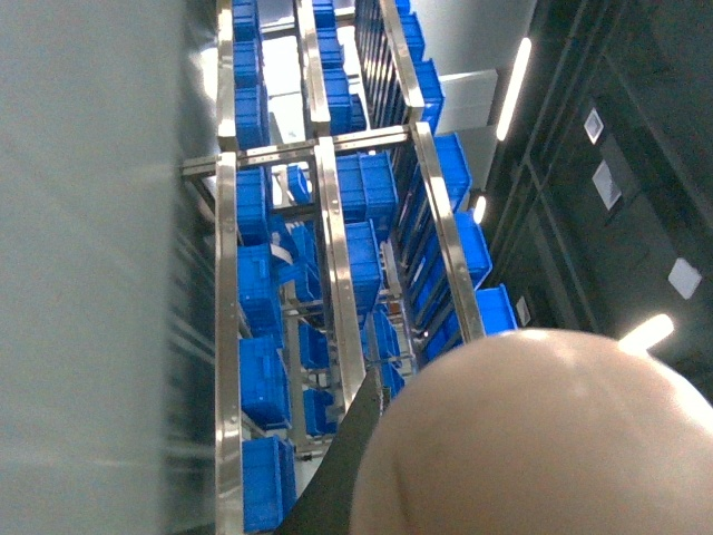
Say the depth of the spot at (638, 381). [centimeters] 7.1 cm
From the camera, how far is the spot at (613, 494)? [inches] 2.3 in
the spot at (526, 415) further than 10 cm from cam nope
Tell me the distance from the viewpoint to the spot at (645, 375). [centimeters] 7.2 cm
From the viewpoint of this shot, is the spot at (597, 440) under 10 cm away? yep
